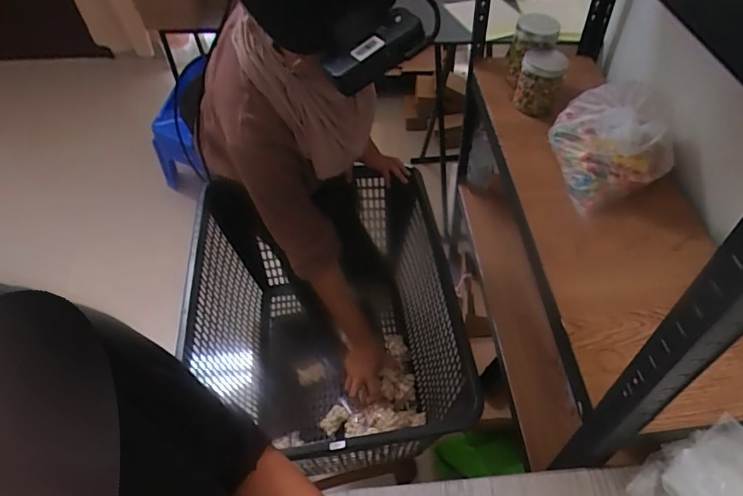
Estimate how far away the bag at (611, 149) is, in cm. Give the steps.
Edge pixels: (557, 162), (666, 107)
Physical size ≈ 21.5 cm
Size in the image = √((666 − 557)² + (162 − 107)²) = 122 px
Focal length ≈ 470 px
Distance = focal length × physical size ÷ size in the image = 470 × 21.5 ÷ 122 = 82.8 cm
